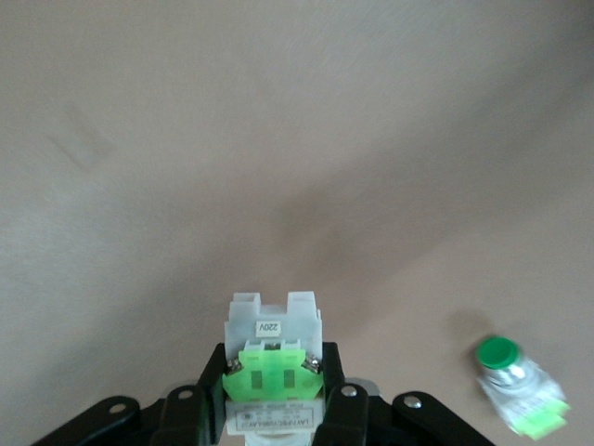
1. what is distance of the spot at [322, 428] to the camera
9.1 centimetres
2. Work out how far the spot at [379, 432] is from the camera's viewpoint.
10.5 centimetres
3. Of the spot at [522, 323] and the spot at [295, 300], which sits deeper in the scene?
the spot at [522, 323]
4. what depth is the spot at [471, 300] at
23.2 centimetres
5. Give me the depth of the spot at [174, 239].
20.4 centimetres
